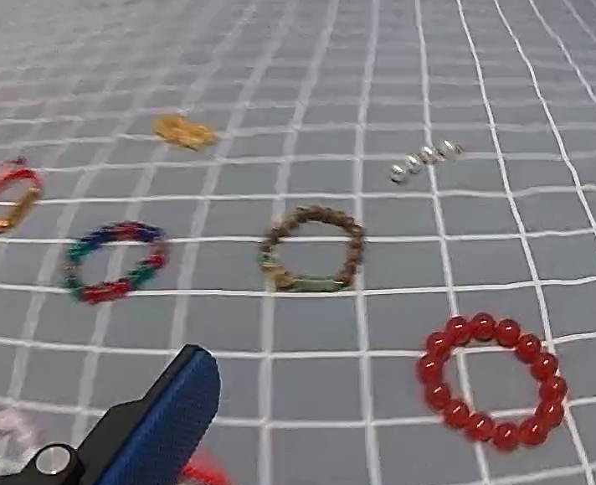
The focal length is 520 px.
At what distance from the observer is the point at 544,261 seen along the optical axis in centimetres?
27.6

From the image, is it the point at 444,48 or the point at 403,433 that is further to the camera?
the point at 444,48

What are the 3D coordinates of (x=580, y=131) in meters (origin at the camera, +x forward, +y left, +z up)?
(0.346, -0.214, 0.086)

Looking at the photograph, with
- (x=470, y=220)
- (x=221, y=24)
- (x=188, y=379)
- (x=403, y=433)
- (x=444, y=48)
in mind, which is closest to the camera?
(x=188, y=379)

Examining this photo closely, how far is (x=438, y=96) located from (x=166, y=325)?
0.277m

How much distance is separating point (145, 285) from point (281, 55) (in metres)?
0.279

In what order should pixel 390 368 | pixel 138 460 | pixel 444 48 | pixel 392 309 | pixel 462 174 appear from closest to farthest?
pixel 138 460
pixel 390 368
pixel 392 309
pixel 462 174
pixel 444 48

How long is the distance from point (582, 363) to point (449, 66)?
0.304m

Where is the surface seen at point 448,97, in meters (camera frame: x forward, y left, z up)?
(0.398, -0.120, 0.119)

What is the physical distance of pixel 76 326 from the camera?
281 millimetres

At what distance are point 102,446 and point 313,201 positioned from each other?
0.842 ft

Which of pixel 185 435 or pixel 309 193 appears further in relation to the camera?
pixel 309 193

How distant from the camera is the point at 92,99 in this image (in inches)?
17.68

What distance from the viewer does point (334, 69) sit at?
448 mm

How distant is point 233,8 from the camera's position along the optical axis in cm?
56.8

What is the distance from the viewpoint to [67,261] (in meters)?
0.311

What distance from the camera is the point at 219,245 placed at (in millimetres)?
309

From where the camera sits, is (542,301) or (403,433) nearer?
(403,433)

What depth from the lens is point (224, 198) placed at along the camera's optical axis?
0.337 m

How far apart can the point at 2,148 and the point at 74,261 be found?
187 millimetres

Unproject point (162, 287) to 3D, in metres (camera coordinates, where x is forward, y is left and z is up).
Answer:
(0.293, 0.079, -0.026)

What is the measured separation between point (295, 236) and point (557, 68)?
0.315 metres

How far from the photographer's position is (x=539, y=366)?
23.5cm
